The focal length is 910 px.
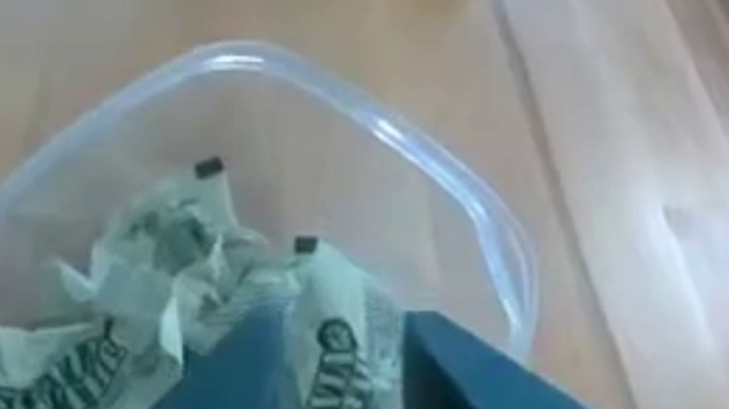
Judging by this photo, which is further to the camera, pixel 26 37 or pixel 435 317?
pixel 26 37

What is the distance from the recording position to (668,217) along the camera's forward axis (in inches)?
11.75

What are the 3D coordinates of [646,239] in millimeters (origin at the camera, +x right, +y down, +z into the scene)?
(85, 11, 288)

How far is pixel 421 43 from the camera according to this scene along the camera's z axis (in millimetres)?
296

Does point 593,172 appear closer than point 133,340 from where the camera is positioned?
No

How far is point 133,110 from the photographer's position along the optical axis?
17.6cm

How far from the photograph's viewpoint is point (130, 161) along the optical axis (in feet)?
0.632

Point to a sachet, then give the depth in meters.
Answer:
[340,379], 0.171 meters

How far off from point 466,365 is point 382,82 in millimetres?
194

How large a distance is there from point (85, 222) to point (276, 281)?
0.143ft

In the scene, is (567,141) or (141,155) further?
(567,141)

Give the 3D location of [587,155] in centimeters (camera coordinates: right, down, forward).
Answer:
(7.0, -1.6, 29.9)

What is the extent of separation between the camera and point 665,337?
0.267m

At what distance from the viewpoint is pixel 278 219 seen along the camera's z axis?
22.5cm

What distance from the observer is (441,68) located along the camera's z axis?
0.293 m

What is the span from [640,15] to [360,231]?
0.593ft

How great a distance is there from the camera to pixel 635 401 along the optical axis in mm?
249

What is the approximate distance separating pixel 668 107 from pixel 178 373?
0.237m
